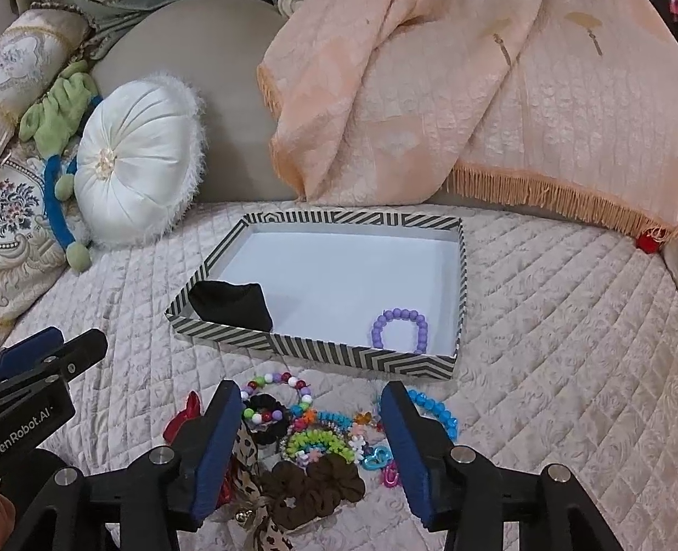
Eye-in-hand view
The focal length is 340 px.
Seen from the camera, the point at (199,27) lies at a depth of twenty-one inches.
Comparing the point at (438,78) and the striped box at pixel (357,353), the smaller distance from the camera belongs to the striped box at pixel (357,353).
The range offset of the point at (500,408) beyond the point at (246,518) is two inches.
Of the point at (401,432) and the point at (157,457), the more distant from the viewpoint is the point at (401,432).
